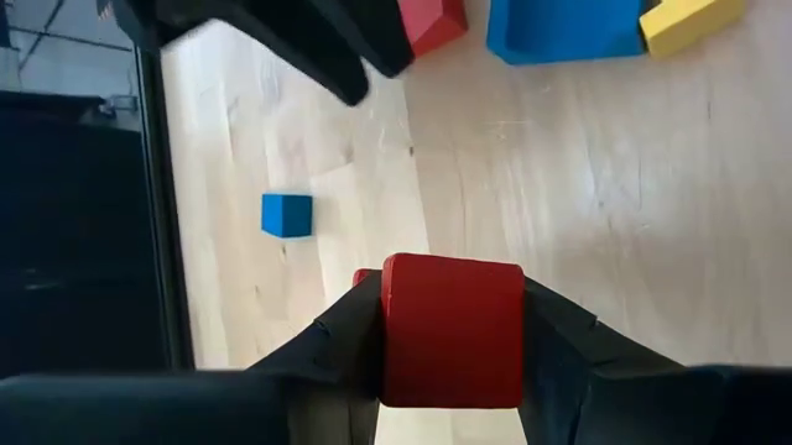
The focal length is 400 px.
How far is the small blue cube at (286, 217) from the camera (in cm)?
27.3
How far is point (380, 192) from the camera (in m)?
0.25
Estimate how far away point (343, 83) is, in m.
0.15
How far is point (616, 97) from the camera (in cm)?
17.3
